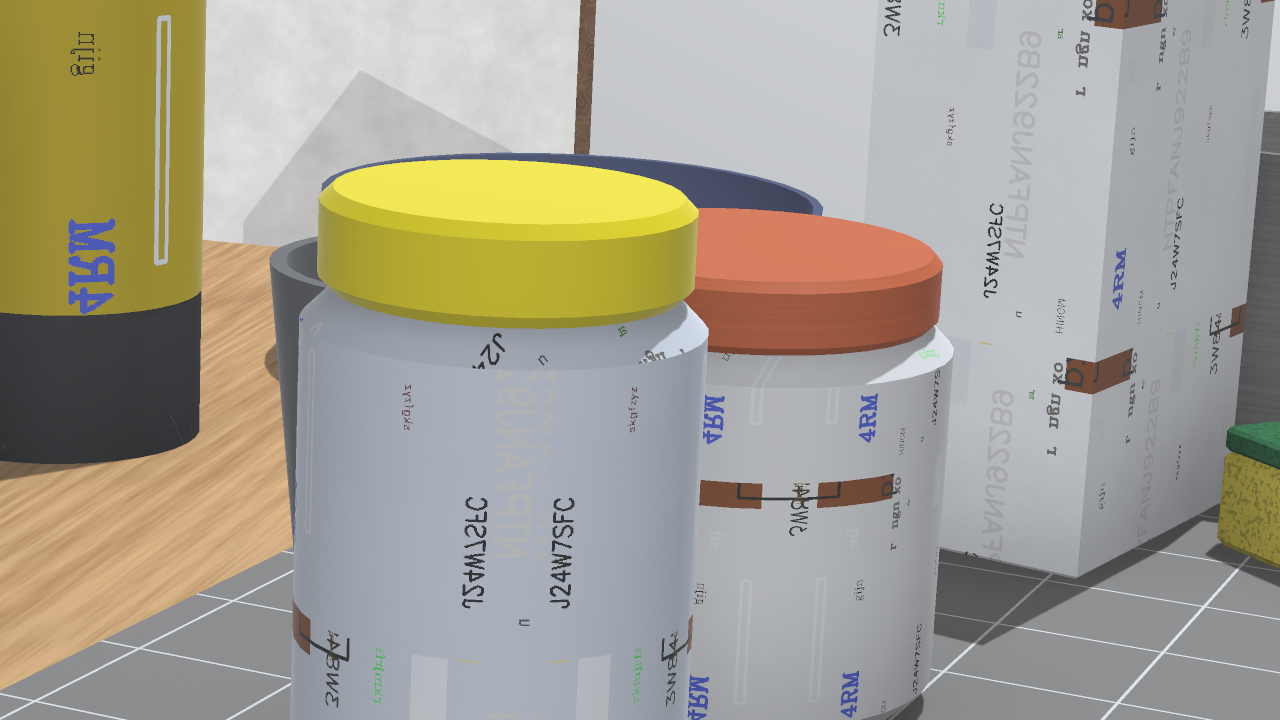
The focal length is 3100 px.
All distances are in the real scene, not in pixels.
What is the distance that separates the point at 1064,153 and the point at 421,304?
329mm

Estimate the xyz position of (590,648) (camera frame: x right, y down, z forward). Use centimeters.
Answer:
(-0.7, 4.2, 44.7)

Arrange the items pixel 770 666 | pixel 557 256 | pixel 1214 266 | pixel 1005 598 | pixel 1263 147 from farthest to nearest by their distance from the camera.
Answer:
1. pixel 1263 147
2. pixel 1214 266
3. pixel 1005 598
4. pixel 770 666
5. pixel 557 256

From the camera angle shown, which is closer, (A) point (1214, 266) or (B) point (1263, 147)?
(A) point (1214, 266)

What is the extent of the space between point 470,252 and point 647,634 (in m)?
0.064

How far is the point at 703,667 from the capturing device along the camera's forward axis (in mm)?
618

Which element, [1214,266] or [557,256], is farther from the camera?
[1214,266]

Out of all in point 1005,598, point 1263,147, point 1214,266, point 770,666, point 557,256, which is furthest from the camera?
point 1263,147

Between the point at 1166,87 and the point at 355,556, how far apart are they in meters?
0.357

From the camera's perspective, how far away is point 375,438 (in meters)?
0.441

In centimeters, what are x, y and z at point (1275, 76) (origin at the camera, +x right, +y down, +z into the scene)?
(50.8, -22.7, 247.7)

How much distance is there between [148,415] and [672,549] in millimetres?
392

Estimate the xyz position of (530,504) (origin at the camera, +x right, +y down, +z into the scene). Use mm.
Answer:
(-15, 20, 438)

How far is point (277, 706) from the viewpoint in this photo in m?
0.638

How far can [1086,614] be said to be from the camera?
0.725 meters

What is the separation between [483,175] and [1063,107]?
0.292m

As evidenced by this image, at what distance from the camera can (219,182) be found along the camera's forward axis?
13.063ft

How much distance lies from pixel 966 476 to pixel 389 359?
34.8 centimetres

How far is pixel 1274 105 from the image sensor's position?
2482 millimetres

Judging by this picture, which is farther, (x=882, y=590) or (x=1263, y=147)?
(x=1263, y=147)

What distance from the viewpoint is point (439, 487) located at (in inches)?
17.25

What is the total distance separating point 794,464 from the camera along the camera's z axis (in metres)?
0.609

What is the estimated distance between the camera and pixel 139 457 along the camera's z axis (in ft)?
2.703
